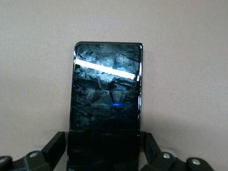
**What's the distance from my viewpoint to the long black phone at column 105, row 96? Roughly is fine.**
~14 centimetres

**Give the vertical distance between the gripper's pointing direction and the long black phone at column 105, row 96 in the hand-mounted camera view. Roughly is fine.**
5 centimetres up

